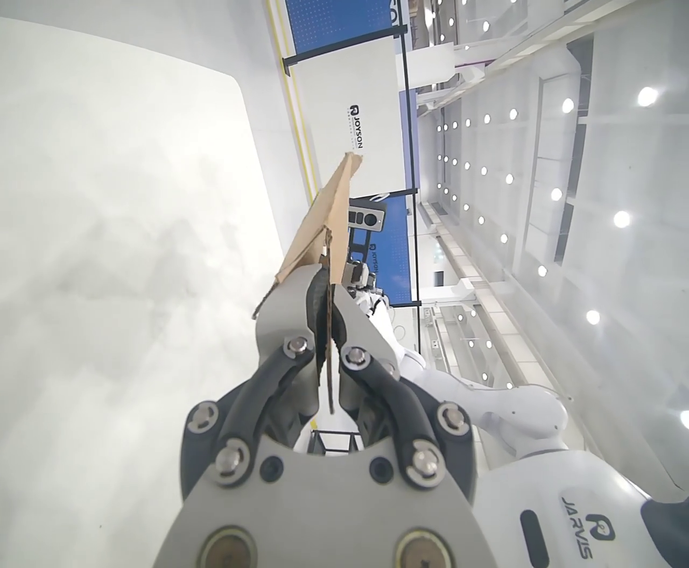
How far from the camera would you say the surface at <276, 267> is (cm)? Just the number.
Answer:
64.9
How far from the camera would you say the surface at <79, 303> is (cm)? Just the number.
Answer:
22.4
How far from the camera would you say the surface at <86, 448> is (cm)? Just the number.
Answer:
21.7
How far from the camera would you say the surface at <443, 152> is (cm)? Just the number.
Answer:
634.8
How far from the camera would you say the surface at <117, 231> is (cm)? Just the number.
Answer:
26.2
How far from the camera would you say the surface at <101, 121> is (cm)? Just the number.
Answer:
24.4
